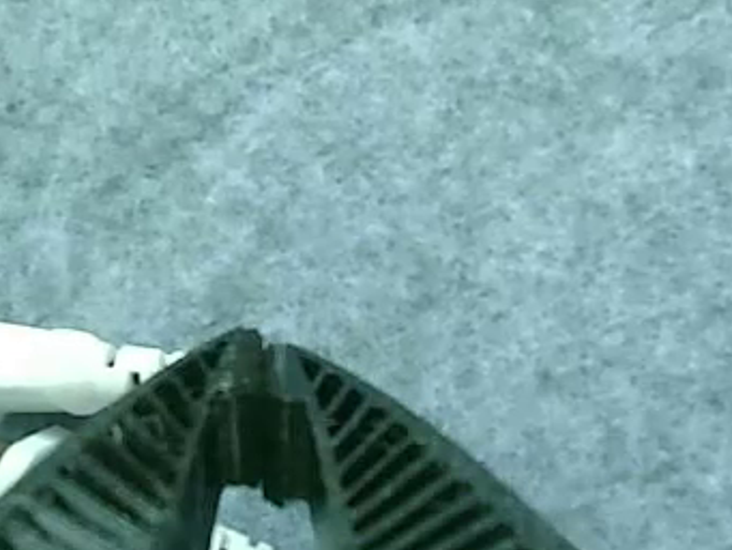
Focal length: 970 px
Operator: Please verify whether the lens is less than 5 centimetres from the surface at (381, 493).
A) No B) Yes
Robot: A
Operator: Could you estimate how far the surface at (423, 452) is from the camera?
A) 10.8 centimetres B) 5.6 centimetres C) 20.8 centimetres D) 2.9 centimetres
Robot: A
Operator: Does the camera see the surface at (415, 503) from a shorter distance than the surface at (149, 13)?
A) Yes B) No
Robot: A
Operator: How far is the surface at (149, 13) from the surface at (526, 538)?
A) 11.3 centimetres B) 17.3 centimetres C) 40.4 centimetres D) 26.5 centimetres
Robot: B
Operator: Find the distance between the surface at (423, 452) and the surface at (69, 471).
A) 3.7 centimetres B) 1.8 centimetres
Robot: A
